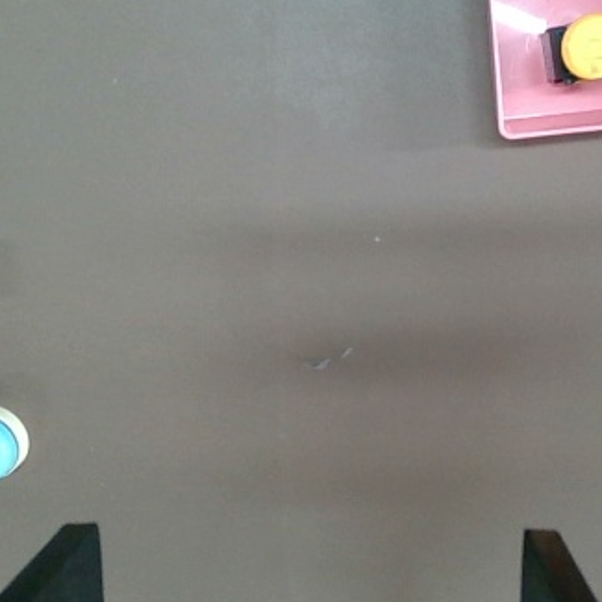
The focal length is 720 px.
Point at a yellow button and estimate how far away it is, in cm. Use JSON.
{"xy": [593, 41], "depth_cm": 43.6}
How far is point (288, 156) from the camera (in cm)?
54.1
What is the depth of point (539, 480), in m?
0.598
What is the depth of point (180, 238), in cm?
56.0
